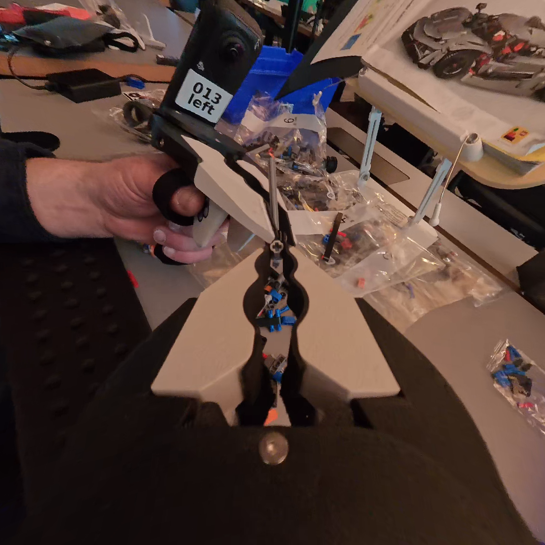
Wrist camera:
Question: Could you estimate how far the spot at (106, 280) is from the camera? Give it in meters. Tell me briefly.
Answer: Estimated at 0.255 metres.

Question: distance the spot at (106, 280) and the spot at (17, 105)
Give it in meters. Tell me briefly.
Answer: 0.450 metres

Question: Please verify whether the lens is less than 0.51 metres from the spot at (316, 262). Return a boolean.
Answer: true

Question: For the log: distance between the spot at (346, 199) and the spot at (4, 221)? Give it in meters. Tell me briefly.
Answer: Close to 0.410 metres.

